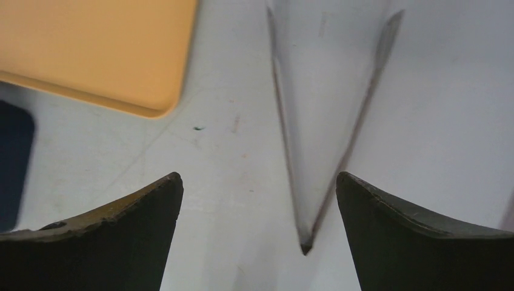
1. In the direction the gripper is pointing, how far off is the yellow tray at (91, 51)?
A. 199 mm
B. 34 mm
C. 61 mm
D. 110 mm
A. 199 mm
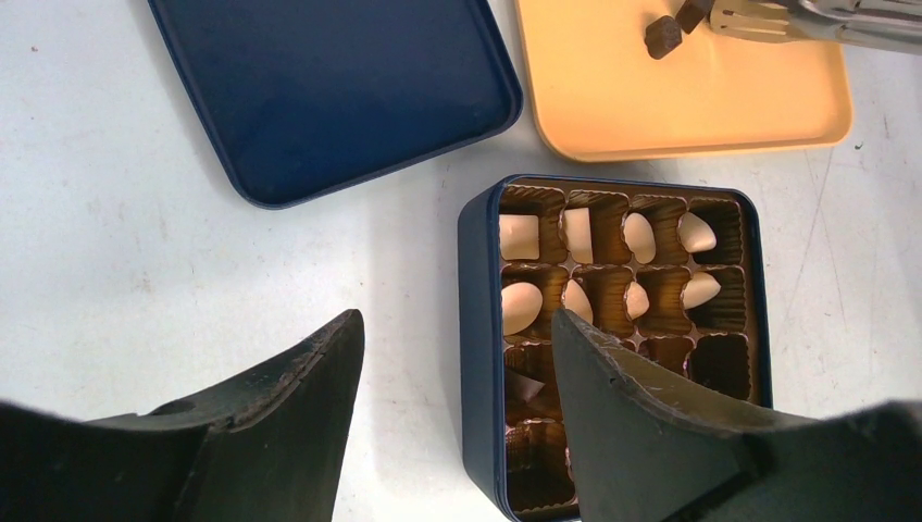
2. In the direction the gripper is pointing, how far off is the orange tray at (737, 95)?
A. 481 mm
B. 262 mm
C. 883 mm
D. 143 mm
B. 262 mm
